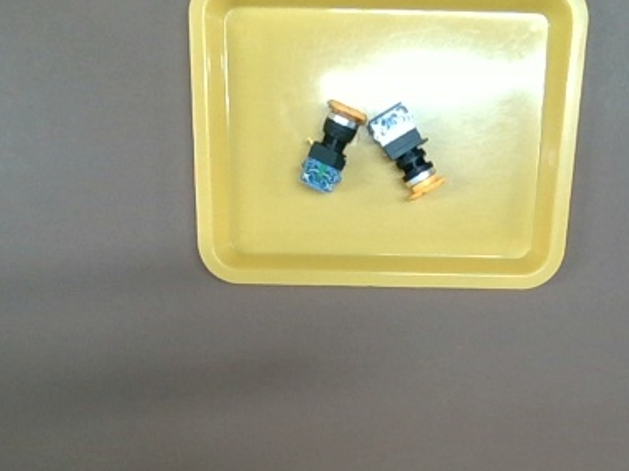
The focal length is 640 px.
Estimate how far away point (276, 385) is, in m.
0.647
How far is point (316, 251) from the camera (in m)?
0.612
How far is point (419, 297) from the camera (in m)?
0.621
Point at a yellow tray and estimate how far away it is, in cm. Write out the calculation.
Position in the image: (477, 52)
Edge pixels: (194, 125), (574, 132)
Size in pixels = √((574 − 194)² + (132 − 125)²) = 380 px
True size ≈ 33.1 cm
Distance = focal length × true size / size in pixels = 640 × 33.1 / 380 = 55.7 cm
